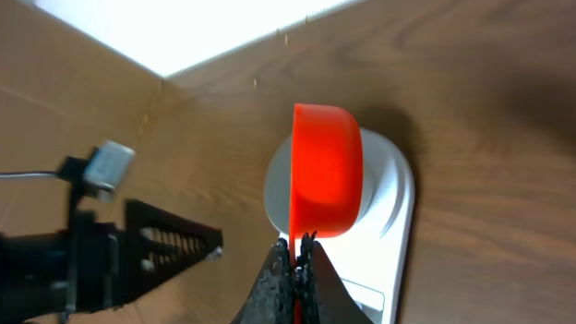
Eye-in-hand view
1. As seen in the photo, which lies farther from the camera: point (41, 139) or point (415, 76)?
point (41, 139)
2. Depth to point (318, 258), please. (Unit: meters) Round it. Digits only.
0.08
3. Hey, which is nearer the camera, point (367, 144) or point (347, 99)?
point (367, 144)
4. Note to self: check how much farther point (410, 150) is from the camera than point (332, 284). (Unit: meters) Round it. Digits only.
0.25
